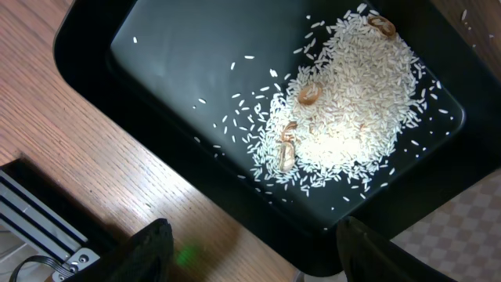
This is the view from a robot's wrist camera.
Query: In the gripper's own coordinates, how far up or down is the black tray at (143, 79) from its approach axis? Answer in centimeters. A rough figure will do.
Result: Estimate: 3 cm up.
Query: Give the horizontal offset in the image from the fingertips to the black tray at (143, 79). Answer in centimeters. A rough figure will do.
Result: 9 cm to the left to line up with the black tray at (143, 79).
